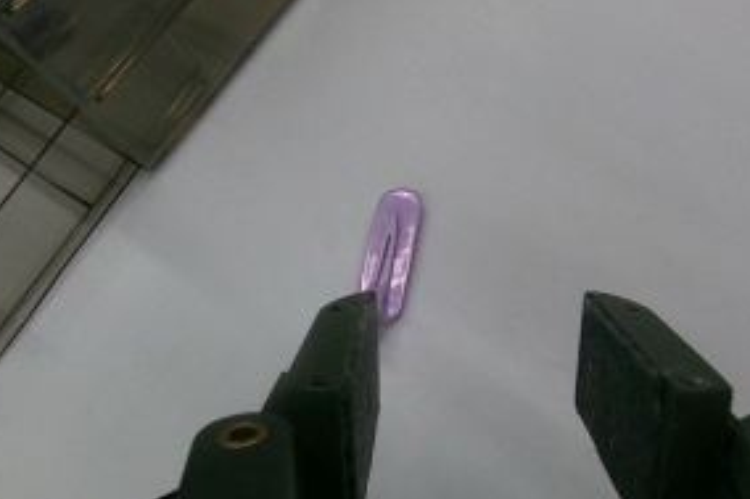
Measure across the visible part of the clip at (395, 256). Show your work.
True size ≈ 1.6 cm
Opposite edges: (368, 250), (414, 260)
Apparent size = √((414 - 368)² + (260 - 250)²) = 47 px
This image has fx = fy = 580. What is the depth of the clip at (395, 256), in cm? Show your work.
Depth = focal length · true size / apparent size = 580 · 1.6 / 47 = 19.7 cm
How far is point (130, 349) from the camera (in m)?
0.19
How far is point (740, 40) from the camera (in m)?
0.19
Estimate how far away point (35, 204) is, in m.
0.18
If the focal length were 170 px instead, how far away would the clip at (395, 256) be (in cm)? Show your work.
Depth = focal length · true size / apparent size = 170 · 1.6 / 47 = 5.8 cm
